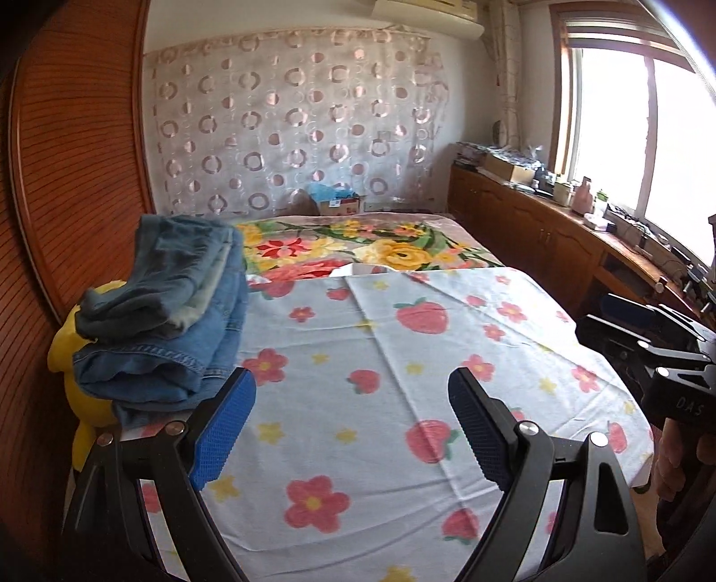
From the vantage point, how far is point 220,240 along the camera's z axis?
0.32 meters

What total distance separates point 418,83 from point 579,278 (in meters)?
1.68

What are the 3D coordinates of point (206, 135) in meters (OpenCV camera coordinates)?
(-1.002, -1.157, 1.462)

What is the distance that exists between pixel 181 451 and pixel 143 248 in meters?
0.33

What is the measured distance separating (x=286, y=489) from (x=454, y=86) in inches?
95.38

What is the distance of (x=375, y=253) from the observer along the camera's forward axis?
3.509 ft

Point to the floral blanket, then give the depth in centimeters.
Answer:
[381, 246], 112.3 centimeters

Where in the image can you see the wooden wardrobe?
(67,157)

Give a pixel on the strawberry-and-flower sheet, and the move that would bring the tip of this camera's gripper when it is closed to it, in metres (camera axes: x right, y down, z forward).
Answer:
[381,358], offset (0.034, 0.029, 0.181)

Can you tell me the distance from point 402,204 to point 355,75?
3.531 ft

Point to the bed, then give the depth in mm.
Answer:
(528, 305), 397 mm

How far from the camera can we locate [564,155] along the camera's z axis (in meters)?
1.28

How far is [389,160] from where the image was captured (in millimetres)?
1855

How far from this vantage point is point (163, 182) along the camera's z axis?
156.1 cm

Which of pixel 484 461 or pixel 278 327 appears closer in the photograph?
pixel 484 461

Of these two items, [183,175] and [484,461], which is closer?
[484,461]

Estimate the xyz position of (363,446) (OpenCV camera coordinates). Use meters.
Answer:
(0.011, 0.128, 0.224)

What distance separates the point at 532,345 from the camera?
324mm

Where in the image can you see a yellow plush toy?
[67, 353]

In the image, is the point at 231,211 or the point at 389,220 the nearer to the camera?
the point at 389,220

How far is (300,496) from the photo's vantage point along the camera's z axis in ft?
0.60

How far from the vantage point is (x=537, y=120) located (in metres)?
1.33
